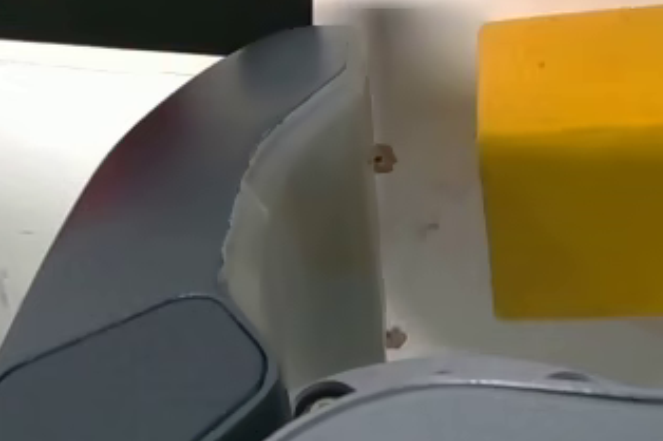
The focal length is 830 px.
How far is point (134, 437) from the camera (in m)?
0.07
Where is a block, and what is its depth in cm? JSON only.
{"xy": [611, 119], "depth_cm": 12.3}
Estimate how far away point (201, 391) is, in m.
0.07
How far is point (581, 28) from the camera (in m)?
0.15
